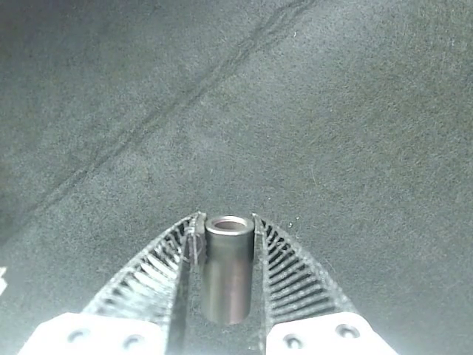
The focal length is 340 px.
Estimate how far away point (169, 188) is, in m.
0.217
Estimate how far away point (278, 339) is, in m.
0.075
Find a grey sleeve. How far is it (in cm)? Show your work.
Position in the image: (227, 269)
Edges: (199, 269), (252, 271)
Size in the image = √((252 - 199)² + (271 - 269)²) = 53 px
Physical size ≈ 2.0 cm
Distance from the camera = focal length · physical size / size in the image = 340 · 2.0 / 53 = 12.8 cm
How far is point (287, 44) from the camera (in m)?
0.215
